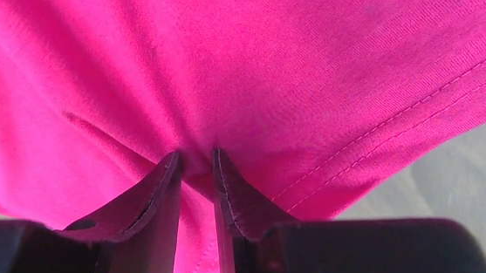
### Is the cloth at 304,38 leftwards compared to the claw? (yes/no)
no

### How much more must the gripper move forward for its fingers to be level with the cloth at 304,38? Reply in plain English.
5mm more.

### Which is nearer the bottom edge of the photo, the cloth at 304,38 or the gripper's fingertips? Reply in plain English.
The gripper's fingertips are nearer the bottom of the photo than the cloth at 304,38.

